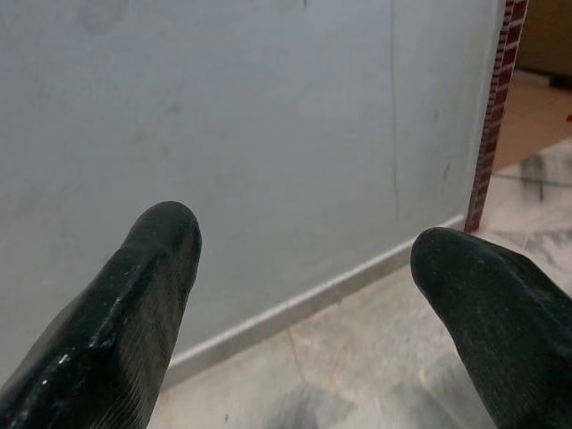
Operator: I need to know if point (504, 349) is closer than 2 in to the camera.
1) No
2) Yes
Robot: 1
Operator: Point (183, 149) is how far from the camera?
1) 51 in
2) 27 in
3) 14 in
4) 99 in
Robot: 2
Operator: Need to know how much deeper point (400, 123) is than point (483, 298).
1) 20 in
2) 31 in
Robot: 2
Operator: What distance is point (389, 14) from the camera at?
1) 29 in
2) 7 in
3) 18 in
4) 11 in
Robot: 1
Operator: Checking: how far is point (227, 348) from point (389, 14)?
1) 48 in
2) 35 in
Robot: 2
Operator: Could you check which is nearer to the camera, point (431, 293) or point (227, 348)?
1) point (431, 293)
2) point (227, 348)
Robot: 1
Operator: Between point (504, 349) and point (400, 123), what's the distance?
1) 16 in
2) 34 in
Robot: 2
